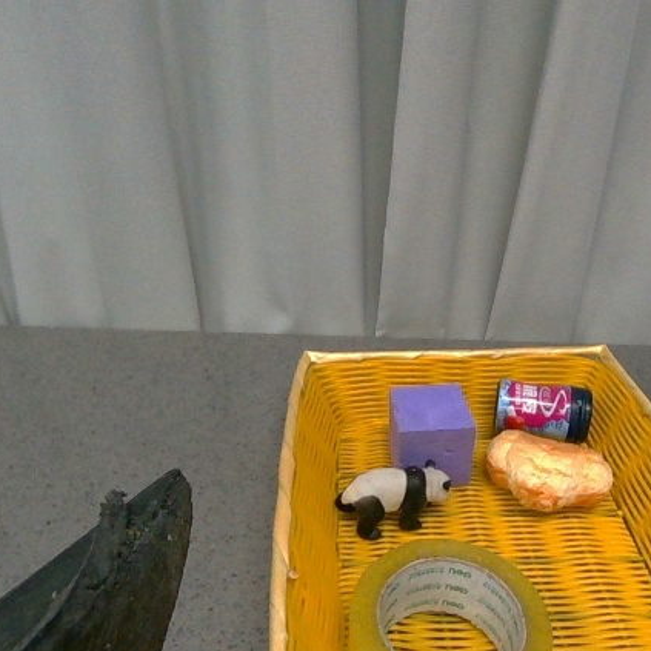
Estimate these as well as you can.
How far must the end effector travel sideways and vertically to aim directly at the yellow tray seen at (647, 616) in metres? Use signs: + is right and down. [+0.162, +0.267]
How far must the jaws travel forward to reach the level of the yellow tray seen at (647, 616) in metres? 0.189
